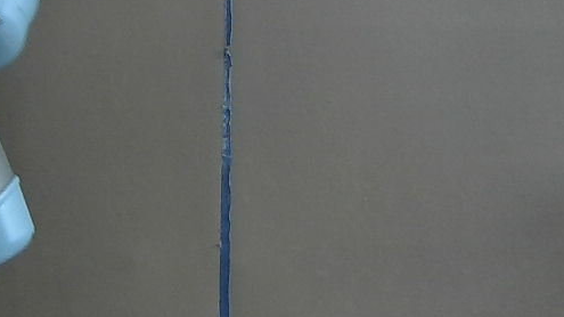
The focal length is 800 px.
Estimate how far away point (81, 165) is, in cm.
81.6
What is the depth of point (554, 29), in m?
0.868
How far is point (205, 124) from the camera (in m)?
0.828
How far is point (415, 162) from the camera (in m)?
0.819
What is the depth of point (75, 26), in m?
0.868
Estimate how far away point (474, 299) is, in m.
0.769
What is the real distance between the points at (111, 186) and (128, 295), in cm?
10.9
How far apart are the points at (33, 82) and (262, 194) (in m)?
0.271
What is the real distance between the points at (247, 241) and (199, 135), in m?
0.119
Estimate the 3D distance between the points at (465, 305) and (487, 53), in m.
0.264
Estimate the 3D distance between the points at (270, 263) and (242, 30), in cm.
24.8
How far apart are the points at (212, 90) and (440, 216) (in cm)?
26.4
